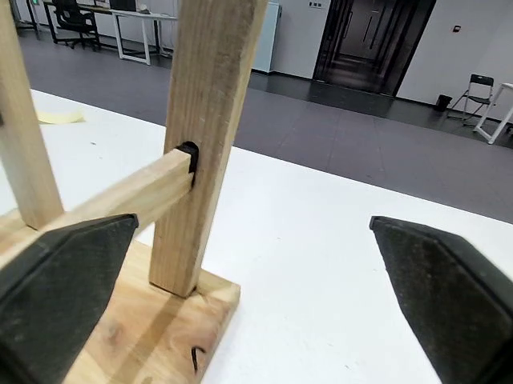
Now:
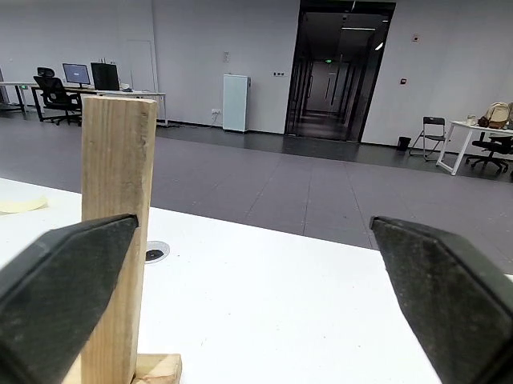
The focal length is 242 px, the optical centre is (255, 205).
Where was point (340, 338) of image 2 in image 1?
hidden
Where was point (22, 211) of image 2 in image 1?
[61, 123]
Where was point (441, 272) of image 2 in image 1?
on the gripper
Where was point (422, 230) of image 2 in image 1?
on the gripper
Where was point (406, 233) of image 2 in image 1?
on the gripper
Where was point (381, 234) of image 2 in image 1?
on the gripper
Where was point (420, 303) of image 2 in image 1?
on the gripper
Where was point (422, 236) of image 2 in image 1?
on the gripper
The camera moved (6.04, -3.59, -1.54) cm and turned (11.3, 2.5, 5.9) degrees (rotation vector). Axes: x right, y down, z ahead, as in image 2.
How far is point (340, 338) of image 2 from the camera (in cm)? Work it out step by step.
Same point in image 1: hidden, so can't triangulate
Depth by eye ≈ 27.3 cm
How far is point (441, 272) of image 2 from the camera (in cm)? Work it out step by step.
Same point in image 1: it moves with the camera, so can't triangulate
Depth by eye ≈ 6.1 cm
